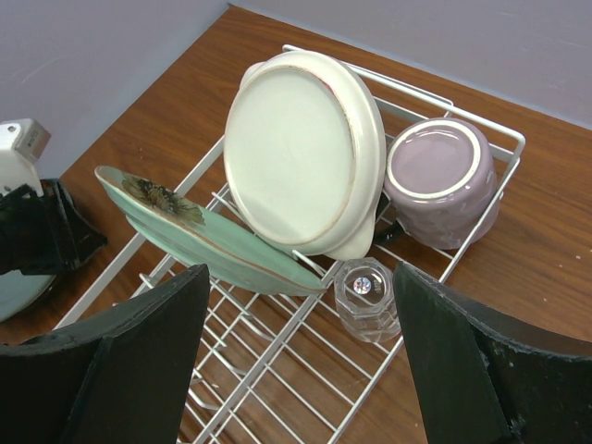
For the purple cup to end up at the pale green plate at (191, 233), does it shift right or left?
=> left
If the gripper moves 7 cm forward, will its fingertips undershoot the purple cup?
=> yep
